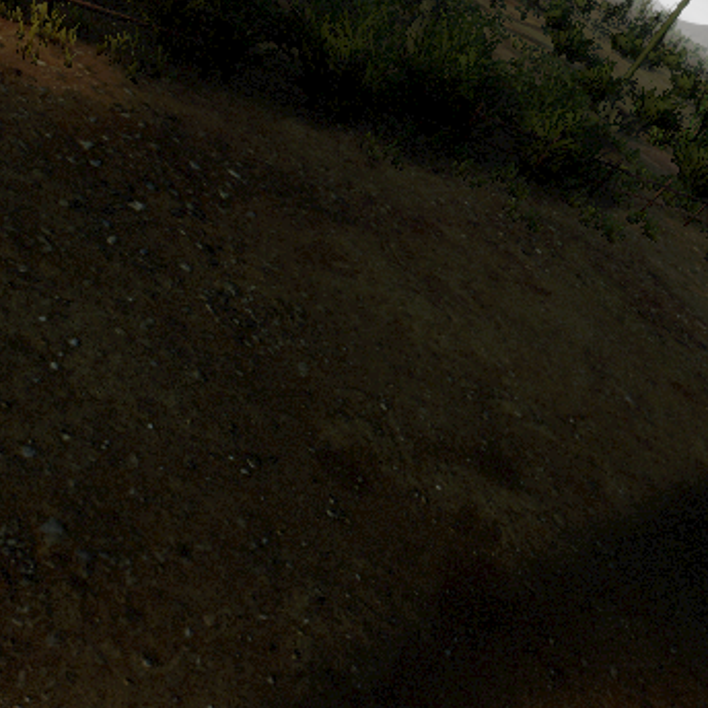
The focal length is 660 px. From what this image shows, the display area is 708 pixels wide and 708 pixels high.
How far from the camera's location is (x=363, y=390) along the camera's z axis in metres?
6.29

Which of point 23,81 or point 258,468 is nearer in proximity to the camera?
point 258,468

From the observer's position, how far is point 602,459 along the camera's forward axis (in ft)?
25.1

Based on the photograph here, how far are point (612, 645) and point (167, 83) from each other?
880 cm

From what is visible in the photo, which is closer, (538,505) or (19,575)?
(19,575)

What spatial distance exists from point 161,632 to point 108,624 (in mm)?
307

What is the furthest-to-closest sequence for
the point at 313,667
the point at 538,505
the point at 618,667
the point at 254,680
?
the point at 538,505 → the point at 618,667 → the point at 313,667 → the point at 254,680

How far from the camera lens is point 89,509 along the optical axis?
387 cm

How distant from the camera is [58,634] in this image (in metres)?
3.23

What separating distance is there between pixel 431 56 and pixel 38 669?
13.9 meters

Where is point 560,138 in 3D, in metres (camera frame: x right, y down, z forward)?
(4.41, -4.43, 15.62)

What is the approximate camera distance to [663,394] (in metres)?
9.92

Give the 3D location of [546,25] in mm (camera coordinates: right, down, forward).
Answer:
(12399, -20767, 48755)

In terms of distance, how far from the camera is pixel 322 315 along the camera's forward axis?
22.6ft

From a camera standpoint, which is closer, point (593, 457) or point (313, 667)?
point (313, 667)

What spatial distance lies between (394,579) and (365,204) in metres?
6.17

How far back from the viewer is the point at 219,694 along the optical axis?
3.44 metres

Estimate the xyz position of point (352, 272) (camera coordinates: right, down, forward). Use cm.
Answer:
(-3, -87, 795)

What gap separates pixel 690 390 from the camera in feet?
34.7

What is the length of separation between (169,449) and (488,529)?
9.38 feet

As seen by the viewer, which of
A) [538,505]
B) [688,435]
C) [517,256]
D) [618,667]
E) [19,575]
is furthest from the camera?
[517,256]

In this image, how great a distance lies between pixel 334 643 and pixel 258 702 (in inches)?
27.1

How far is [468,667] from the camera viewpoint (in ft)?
14.6
